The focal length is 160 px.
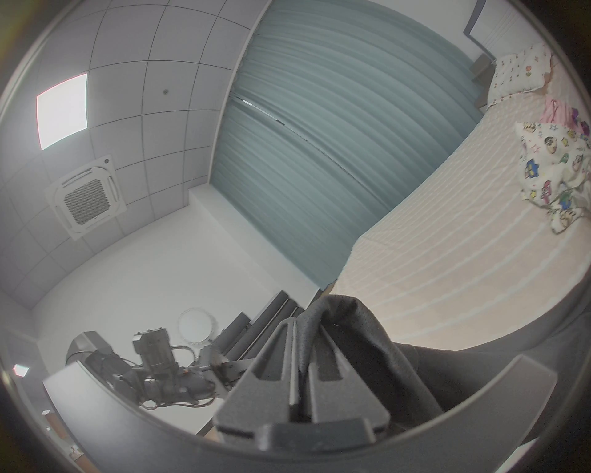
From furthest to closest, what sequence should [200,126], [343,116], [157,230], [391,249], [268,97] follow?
[157,230] → [200,126] → [268,97] → [343,116] → [391,249]

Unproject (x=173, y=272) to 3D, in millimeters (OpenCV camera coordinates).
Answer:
(-1817, 535, 2004)

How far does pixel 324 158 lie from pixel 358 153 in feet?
1.178

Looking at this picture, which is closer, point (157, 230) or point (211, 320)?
point (211, 320)

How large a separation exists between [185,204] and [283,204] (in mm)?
2033

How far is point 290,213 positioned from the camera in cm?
218.3

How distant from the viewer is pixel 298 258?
2.542 metres

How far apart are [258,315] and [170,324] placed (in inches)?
48.72

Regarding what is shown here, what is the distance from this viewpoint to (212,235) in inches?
103.39

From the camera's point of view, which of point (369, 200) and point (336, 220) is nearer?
point (369, 200)

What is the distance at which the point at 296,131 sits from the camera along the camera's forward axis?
156.7 centimetres

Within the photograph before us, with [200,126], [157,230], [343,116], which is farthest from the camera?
[157,230]

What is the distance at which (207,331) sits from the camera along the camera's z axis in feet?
5.927

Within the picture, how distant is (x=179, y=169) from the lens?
204.7 cm

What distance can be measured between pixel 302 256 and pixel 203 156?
7.600 ft

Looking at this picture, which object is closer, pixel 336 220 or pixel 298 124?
pixel 298 124

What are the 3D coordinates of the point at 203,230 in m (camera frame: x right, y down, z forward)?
(-1.632, -0.124, 2.598)

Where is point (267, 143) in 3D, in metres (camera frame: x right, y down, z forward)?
(-0.345, -1.181, 1.813)

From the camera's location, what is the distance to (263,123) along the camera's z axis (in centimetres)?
169.7

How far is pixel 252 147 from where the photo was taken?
1953 mm

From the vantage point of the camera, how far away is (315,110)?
134.5 centimetres

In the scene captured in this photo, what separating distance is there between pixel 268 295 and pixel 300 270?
0.661 metres

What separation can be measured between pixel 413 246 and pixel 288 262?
7.048ft
